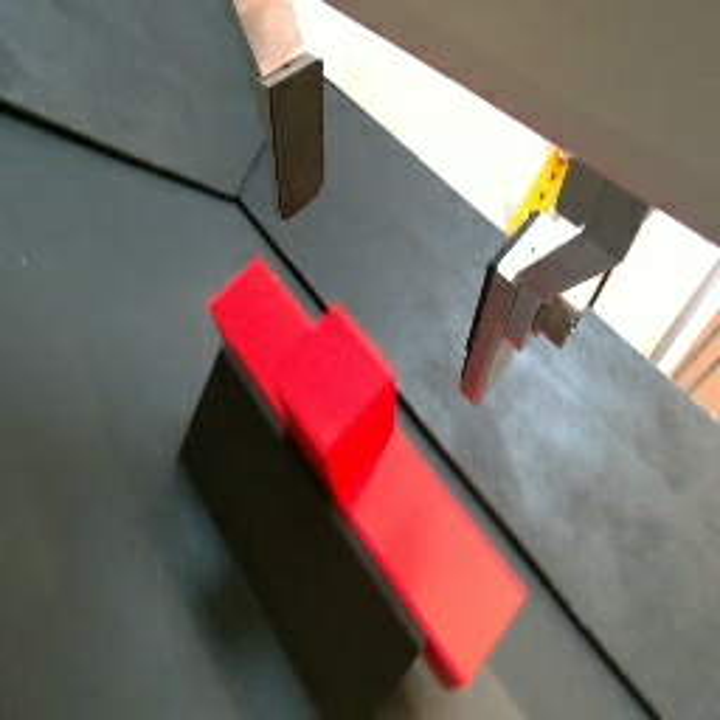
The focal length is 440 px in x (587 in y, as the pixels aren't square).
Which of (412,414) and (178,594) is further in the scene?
(412,414)

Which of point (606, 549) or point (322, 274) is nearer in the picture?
point (606, 549)

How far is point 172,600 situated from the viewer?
15.8cm

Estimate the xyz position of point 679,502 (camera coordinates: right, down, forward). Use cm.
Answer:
(26.6, 8.5, 35.4)

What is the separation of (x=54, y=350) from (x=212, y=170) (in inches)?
12.50

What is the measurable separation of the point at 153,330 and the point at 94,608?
14.3 centimetres

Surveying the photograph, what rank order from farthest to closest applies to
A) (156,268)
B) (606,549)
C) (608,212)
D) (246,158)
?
(246,158)
(606,549)
(156,268)
(608,212)

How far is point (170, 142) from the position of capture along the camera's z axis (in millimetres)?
436

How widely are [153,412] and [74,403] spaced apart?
0.04 m

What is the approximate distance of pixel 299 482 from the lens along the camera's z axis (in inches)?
6.55

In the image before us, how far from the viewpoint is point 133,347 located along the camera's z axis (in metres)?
0.24

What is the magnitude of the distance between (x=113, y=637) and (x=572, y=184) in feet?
0.53

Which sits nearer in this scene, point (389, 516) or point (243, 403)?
point (389, 516)

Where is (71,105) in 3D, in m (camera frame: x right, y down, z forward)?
(-0.230, -0.159, 0.358)

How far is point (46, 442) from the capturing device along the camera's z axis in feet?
0.56

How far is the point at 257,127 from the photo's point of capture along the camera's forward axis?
0.54 metres

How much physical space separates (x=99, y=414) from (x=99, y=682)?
9.3cm

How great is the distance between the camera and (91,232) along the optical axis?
291 millimetres

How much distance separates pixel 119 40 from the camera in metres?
0.39

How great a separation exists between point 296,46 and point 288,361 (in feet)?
0.25

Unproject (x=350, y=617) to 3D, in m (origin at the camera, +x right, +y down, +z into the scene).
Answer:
(0.000, 0.067, 0.154)

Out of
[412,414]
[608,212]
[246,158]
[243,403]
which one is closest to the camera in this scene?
[608,212]

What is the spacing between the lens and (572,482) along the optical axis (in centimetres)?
36.4
